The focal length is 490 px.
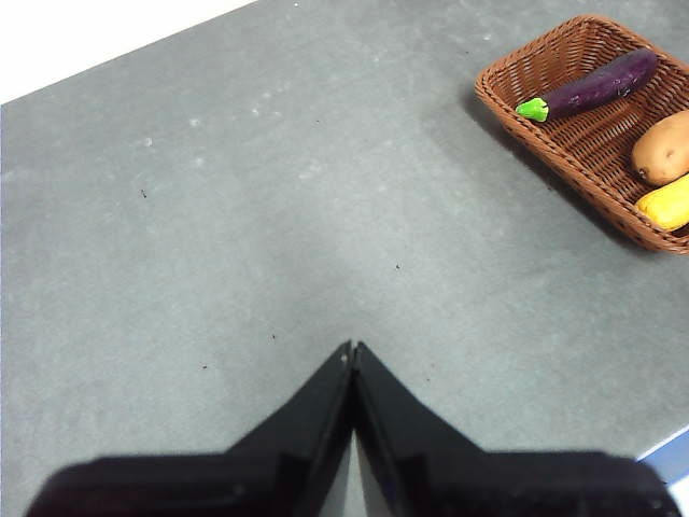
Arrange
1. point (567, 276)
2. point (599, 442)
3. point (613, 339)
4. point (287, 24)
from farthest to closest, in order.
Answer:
1. point (287, 24)
2. point (567, 276)
3. point (613, 339)
4. point (599, 442)

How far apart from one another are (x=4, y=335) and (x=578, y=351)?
58.4 centimetres

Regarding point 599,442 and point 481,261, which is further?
point 481,261

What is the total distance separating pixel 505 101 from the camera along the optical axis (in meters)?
0.57

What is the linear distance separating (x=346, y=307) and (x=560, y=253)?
22.4 cm

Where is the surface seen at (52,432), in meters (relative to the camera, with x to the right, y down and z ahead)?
(-0.286, 0.165, 0.467)

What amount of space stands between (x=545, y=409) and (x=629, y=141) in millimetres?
312

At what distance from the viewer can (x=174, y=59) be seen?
0.72 metres

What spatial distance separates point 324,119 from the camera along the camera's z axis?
62.9 cm

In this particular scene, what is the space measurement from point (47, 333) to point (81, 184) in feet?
0.66

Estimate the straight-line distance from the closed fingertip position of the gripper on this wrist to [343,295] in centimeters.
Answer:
37.0

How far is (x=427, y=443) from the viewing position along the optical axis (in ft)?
0.26

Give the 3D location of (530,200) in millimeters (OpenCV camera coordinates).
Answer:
(192, -63, 531)

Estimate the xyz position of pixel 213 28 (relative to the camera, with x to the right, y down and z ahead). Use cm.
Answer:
(-21.0, -35.0, 74.5)

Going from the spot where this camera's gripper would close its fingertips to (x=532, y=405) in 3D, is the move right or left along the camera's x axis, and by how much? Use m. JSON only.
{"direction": "right", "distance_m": 0.158}

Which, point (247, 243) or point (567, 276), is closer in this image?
point (567, 276)

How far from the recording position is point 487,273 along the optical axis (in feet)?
1.63

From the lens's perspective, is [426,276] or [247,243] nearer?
[426,276]

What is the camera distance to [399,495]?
0.07 meters

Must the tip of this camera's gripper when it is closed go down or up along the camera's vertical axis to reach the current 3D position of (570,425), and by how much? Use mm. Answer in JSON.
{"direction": "down", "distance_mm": 116}

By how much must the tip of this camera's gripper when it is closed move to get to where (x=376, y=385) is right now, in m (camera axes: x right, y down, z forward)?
(0.005, 0.000, -0.030)

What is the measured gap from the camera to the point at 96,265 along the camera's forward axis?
0.56 meters

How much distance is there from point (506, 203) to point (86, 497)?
52.7cm

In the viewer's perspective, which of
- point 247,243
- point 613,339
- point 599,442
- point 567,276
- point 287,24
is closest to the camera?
point 599,442

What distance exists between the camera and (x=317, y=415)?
3.54 inches

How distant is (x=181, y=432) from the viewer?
0.45m

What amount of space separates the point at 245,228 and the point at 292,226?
5.4 cm
